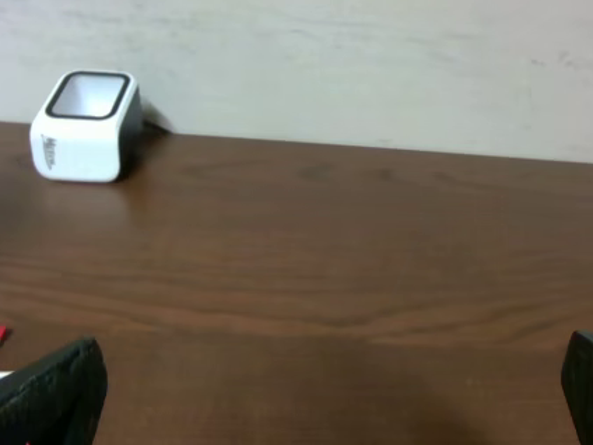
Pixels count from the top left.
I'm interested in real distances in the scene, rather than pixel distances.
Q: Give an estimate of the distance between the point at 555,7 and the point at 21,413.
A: I'd say 60.4 cm.
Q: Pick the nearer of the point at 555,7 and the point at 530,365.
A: The point at 530,365 is closer to the camera.
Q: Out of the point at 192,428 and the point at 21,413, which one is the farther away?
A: The point at 192,428 is further.
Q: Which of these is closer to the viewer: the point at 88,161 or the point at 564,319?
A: Closer: the point at 564,319
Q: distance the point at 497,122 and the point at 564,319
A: Around 31.4 cm, point to point.
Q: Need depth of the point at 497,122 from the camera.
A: I'd estimate 56.6 cm.
